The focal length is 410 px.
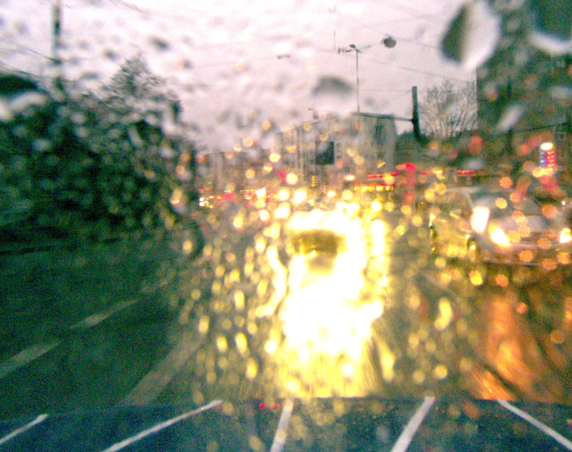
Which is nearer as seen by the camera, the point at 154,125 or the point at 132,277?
the point at 132,277

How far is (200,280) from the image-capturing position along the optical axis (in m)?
8.27

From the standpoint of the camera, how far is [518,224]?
25.5 feet

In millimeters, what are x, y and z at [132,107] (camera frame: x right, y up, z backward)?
(-7523, 5836, -19911)

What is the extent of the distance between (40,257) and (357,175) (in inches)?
1101

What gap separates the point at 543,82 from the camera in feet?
195

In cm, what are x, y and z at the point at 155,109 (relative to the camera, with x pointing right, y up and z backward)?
(-649, 584, -2029)

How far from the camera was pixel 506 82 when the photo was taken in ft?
213

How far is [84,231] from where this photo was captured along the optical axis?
17138mm

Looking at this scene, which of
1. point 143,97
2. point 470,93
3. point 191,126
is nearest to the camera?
point 143,97

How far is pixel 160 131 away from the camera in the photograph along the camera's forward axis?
72.0ft

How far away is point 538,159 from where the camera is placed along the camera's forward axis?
6160 cm

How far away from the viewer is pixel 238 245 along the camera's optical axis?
13633mm

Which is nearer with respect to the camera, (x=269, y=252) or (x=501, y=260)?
(x=501, y=260)

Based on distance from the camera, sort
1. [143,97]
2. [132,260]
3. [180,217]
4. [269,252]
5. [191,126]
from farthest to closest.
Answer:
[180,217] → [191,126] → [143,97] → [269,252] → [132,260]

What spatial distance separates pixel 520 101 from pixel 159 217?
62.8 m

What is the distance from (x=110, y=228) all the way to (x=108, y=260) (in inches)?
307

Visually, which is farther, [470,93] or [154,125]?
[470,93]

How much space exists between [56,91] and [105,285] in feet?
40.5

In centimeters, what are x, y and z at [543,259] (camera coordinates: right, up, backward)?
(474, -59, -761)

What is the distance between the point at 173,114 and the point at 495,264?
64.5 feet

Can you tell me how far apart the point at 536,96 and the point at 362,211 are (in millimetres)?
52643

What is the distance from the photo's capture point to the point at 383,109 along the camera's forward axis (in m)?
35.1
